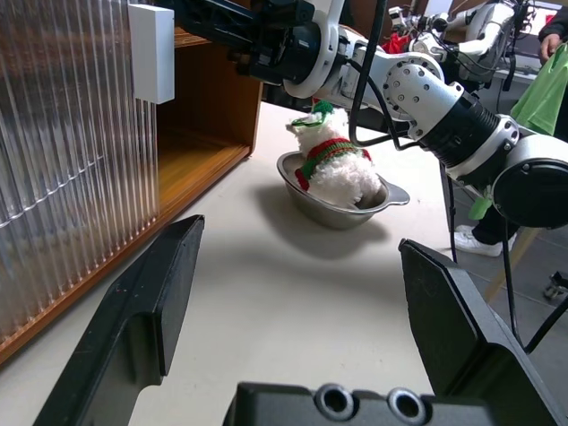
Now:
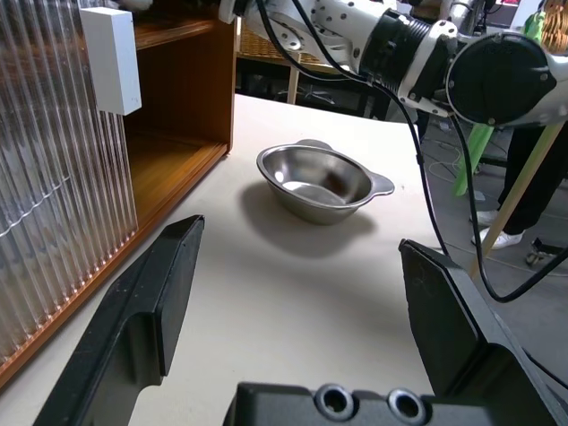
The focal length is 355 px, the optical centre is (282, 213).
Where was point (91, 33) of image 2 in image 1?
[136, 27]
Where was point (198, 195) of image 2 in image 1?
[218, 192]
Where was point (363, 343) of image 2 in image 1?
[366, 344]
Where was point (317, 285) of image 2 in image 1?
[326, 285]
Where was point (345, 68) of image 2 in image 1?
moved
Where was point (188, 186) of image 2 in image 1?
[209, 181]
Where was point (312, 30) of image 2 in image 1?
moved
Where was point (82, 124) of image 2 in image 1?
[119, 109]
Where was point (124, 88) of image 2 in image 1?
[160, 79]
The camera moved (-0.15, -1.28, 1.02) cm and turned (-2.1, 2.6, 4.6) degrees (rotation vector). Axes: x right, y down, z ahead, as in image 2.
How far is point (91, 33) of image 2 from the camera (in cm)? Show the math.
Match in image 1: (136, 27)
Lens distortion: small
With the camera's turn undone = (136, 27) rotated by (2.1, -2.6, -4.6) degrees = (98, 19)
Disparity in y = 19 - 33 = -14 px
Pixels from centre = 19 - 213 = -194 px
Depth = (focal length * move down - pixels from centre * move ahead) / disparity = (355 * (-1.28) - (-194) * 1.02) / (-14) = (-454.4 - (-197.88)) / (-14) = -256.52 / (-14) = 18.3 cm
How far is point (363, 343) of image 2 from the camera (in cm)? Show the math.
Match in image 1: (366, 344)
Lens distortion: small
With the camera's turn undone = (366, 344) rotated by (2.1, -2.6, -4.6) degrees = (358, 322)
Disparity in y = 322 - 343 = -21 px
Pixels from centre = 322 - 213 = 109 px
Depth = (focal length * move down - pixels from centre * move ahead) / disparity = (355 * (-1.28) - 109 * 1.02) / (-21) = (-454.4 - 111.18) / (-21) = -565.58 / (-21) = 26.9 cm
